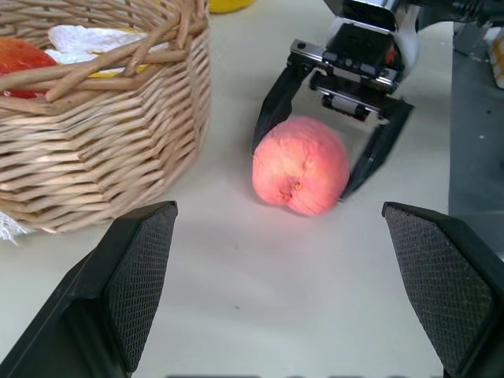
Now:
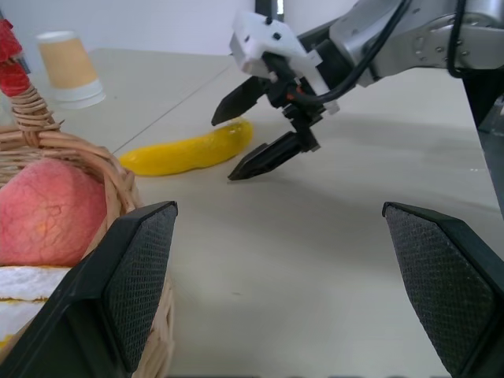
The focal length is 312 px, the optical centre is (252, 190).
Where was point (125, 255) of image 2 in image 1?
on the gripper
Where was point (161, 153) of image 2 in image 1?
out of view
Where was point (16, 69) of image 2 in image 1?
out of view
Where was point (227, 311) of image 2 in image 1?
[244, 105]
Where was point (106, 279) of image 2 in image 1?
on the gripper
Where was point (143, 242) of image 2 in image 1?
on the gripper
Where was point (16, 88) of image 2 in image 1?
out of view
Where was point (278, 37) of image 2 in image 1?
out of view
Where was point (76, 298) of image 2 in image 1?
on the gripper
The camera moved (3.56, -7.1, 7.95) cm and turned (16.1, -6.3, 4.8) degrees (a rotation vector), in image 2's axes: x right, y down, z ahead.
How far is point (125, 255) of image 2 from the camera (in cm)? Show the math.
In image 1: it moves with the camera, so can't triangulate
Depth by eye ≈ 6.6 cm
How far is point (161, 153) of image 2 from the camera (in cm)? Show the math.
In image 1: out of view, so can't triangulate
Depth by eye ≈ 30.3 cm
